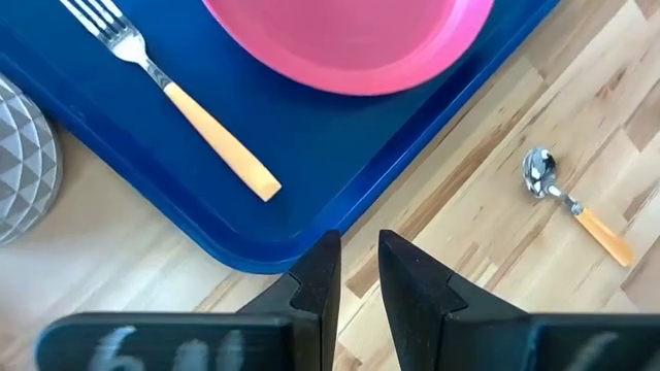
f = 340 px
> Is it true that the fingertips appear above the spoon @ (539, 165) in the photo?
No.
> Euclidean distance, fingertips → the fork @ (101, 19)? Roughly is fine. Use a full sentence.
The gap from the gripper tips to the fork @ (101, 19) is around 26 cm.
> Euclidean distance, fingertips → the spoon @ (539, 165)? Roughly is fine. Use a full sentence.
The gap from the gripper tips to the spoon @ (539, 165) is around 29 cm.
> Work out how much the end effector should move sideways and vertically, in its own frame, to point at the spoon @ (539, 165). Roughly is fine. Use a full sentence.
To line the gripper up with the spoon @ (539, 165) in its own frame, it should move 19 cm right and 3 cm down.
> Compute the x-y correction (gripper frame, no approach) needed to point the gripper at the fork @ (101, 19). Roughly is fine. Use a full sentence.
To line the gripper up with the fork @ (101, 19) in its own frame, it should move 18 cm left and 9 cm up.
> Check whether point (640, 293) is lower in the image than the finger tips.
Yes.
